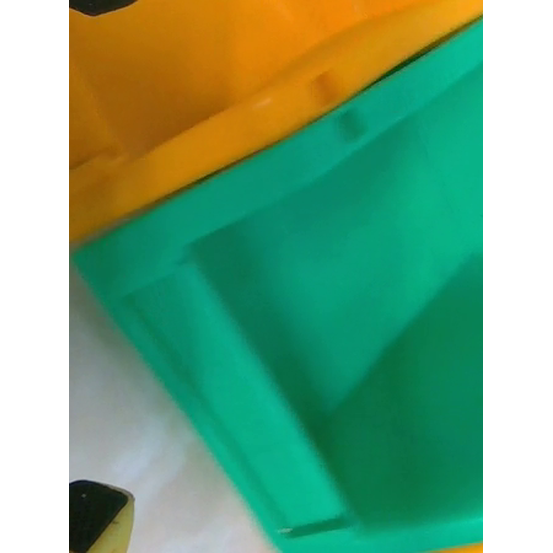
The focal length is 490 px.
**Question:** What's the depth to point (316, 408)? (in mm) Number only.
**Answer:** 197

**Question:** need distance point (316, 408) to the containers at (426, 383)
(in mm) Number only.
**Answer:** 44

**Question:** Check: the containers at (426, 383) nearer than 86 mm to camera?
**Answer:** No

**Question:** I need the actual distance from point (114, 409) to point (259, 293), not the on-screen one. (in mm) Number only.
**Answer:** 63

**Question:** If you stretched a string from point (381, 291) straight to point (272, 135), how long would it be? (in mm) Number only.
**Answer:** 131

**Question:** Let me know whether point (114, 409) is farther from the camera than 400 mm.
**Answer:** No

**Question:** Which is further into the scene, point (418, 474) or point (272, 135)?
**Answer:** point (418, 474)

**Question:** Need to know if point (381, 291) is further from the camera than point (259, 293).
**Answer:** Yes

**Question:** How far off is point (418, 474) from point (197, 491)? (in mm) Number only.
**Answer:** 76

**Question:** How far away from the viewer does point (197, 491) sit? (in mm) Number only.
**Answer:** 173

